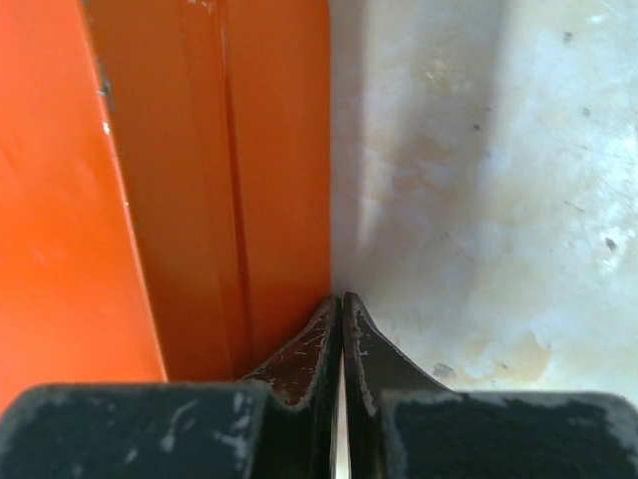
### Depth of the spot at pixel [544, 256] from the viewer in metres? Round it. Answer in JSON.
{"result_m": 0.12}

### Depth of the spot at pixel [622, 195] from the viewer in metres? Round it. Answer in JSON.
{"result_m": 0.10}

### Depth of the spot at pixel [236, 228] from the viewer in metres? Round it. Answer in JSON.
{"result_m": 0.10}

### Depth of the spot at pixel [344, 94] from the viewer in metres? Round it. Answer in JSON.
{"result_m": 0.12}

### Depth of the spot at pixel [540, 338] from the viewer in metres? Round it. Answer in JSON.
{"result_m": 0.13}

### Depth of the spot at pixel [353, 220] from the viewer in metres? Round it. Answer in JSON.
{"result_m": 0.14}

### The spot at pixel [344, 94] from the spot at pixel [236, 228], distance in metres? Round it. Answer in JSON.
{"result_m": 0.05}

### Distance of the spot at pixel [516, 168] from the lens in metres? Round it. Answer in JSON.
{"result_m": 0.11}

